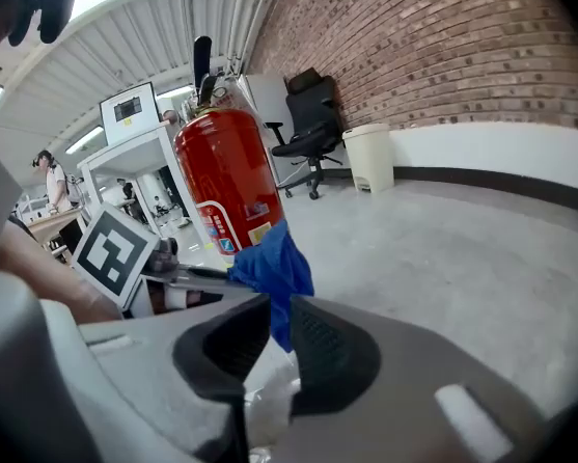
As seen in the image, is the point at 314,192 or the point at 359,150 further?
the point at 314,192

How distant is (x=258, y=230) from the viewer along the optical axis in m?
0.206

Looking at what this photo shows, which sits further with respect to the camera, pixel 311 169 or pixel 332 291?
pixel 311 169

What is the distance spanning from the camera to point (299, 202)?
1.162 metres

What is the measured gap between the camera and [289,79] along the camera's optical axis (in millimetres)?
1477

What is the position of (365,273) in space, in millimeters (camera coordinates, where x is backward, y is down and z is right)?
(-394, 114, 204)

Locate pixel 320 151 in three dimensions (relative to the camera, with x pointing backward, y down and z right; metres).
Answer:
(-1.187, -0.661, 0.264)

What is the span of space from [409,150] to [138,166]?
202.4cm

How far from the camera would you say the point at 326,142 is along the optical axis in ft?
3.246

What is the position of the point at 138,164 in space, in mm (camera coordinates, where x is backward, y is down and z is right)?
(-828, -489, -1142)

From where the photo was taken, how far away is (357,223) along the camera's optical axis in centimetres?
64.0

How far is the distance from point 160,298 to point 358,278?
1.341 feet

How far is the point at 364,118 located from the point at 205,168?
1422 mm

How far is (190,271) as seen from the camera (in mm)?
168

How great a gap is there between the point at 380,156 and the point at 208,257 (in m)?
1.128

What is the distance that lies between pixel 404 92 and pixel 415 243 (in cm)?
101.8

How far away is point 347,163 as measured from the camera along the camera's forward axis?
1322 mm

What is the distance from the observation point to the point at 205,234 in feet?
2.881

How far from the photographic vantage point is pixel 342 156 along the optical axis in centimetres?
130.6

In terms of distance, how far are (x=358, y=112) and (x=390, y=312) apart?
1.445 meters

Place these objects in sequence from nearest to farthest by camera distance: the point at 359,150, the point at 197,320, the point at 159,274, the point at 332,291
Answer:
the point at 197,320, the point at 159,274, the point at 332,291, the point at 359,150

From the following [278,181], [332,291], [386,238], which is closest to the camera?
[332,291]

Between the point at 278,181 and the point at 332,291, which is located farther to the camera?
the point at 278,181
